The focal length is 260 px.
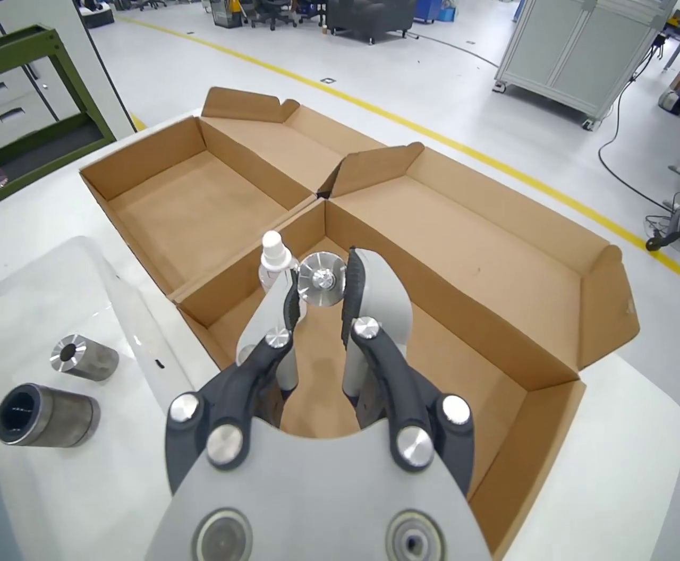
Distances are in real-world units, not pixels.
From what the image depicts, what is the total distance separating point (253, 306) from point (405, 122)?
1.941 meters

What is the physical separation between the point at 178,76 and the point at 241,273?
3046mm

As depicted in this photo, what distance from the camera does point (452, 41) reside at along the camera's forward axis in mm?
2936

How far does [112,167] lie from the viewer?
39.7 centimetres

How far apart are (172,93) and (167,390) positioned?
2.774 m

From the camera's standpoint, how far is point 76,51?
1238 millimetres

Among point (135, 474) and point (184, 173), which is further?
point (184, 173)

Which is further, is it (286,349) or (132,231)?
(132,231)

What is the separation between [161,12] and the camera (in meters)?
4.123

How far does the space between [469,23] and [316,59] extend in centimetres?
284.8

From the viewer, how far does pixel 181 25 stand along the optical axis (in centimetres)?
348.4

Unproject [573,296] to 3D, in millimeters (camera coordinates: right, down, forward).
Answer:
(296, 32, 289)

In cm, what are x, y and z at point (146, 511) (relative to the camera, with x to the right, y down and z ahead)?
(-16.4, 21.9, 21.1)

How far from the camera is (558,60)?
1.637 m

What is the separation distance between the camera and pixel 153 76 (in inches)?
92.72

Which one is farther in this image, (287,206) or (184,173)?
(184,173)

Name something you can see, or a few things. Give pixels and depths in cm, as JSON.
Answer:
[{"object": "white spray bottle", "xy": [273, 259], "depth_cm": 20.3}]

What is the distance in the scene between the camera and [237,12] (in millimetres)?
3276
